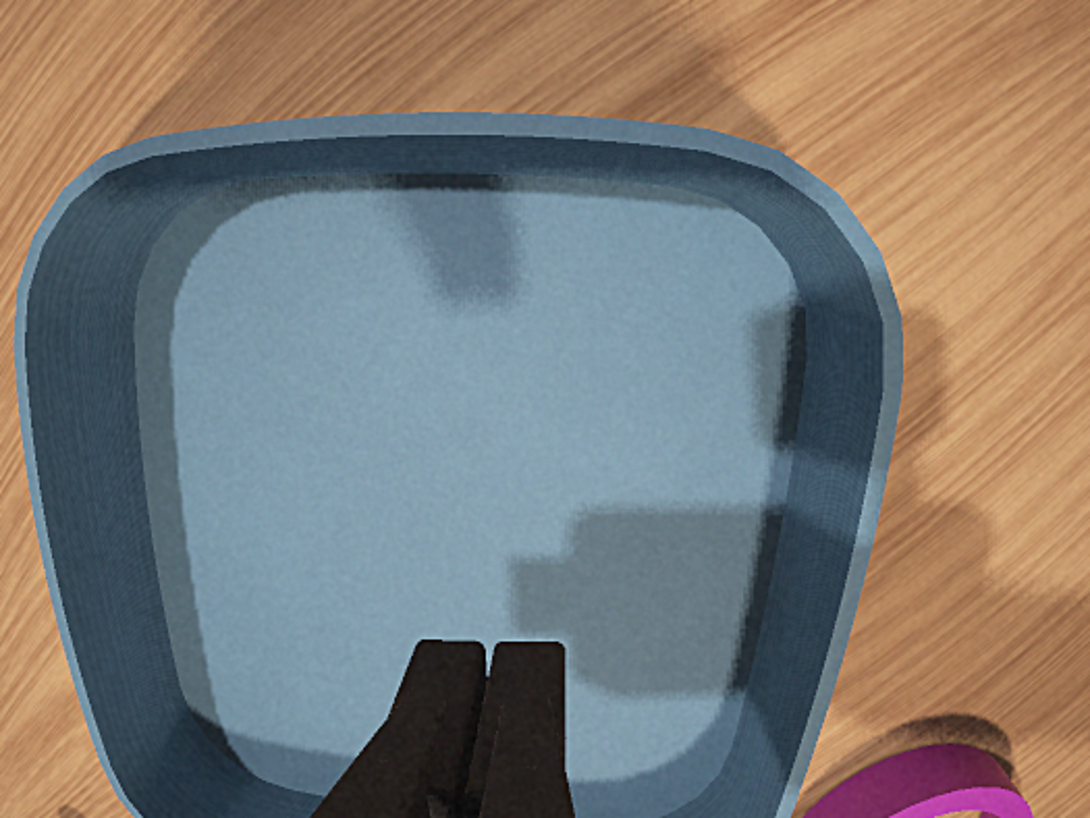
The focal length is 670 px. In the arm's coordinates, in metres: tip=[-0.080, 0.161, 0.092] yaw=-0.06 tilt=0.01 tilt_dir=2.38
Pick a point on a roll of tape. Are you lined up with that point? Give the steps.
Roll of tape: at (881, 814)
Going straight down, the gripper lands at: (535, 485)
Gap right in the image ≈ 0.105 m
Gap up in the image ≈ -0.103 m
Image right, in the arm's axes = (cos(yaw), sin(yaw)) = (cos(-0.06), sin(-0.06)) = (0.998, -0.060)
Image up, in the arm's axes = (-sin(yaw), cos(yaw)) = (0.060, 0.998)
Move = gap right × image right + gap up × image up = 0.105 × (0.998, -0.060) + (-0.103) × (0.060, 0.998) = (0.099, -0.109) m
New position = tip + move = (-0.080, 0.161) + (0.099, -0.109) = (0.019, 0.052) m
Distance to move = √(0.099² + (-0.109)²) = 0.147 m
Lined up (within 0.02 m)? 0.147 ≥ 0.02, so no
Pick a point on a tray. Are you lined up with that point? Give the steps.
Tray: at (459, 466)
Going straight down, the gripper lands at: (535, 485)
Gap right in the image ≈ -0.018 m
Gap up in the image ≈ 0.005 m
Image right, in the arm's axes = (cos(yaw), sin(yaw)) = (cos(-0.06), sin(-0.06)) = (0.998, -0.060)
Image up, in the arm's axes = (-sin(yaw), cos(yaw)) = (0.060, 0.998)
Move = gap right × image right + gap up × image up = -0.018 × (0.998, -0.060) + 0.005 × (0.060, 0.998) = (-0.018, 0.006) m
New position = tip + move = (-0.080, 0.161) + (-0.018, 0.006) = (-0.098, 0.167) m
Distance to move = √((-0.018)² + 0.006²) = 0.019 m
Lined up (within 0.02 m)? 0.019 < 0.02, so yes
